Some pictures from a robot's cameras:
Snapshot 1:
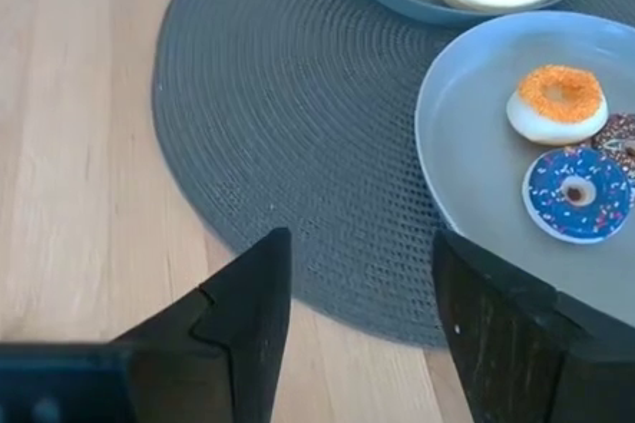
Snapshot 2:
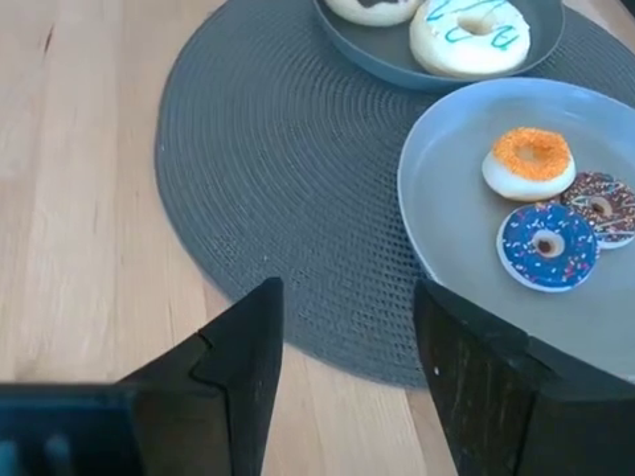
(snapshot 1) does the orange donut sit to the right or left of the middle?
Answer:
right
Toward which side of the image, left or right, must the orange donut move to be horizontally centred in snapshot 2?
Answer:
left
